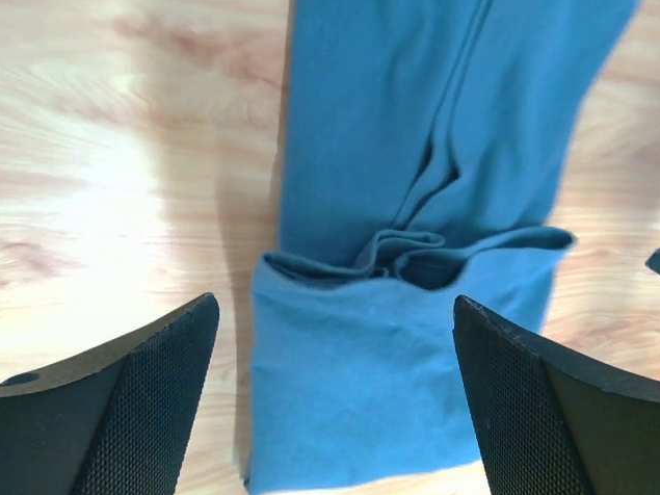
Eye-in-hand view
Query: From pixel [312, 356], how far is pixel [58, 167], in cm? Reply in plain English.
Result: Pixel [58, 167] lies at a distance from pixel [312, 356] of about 16.1 cm.
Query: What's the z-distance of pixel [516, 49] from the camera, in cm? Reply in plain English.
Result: Looking through the camera, pixel [516, 49] is about 22.1 cm away.
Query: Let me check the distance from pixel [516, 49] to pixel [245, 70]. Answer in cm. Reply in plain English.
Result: Measured point to point, pixel [516, 49] and pixel [245, 70] are 14.7 cm apart.
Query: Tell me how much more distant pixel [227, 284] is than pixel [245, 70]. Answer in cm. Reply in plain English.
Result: The additional distance from the camera to pixel [227, 284], beyond pixel [245, 70], is 3.8 cm.
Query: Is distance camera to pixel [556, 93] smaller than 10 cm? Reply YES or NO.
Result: NO
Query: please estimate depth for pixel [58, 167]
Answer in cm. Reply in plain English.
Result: In this image, the depth of pixel [58, 167] is roughly 19.2 cm.
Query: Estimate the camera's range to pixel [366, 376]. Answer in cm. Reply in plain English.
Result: Seen from the camera, pixel [366, 376] lies at a depth of 25.3 cm.
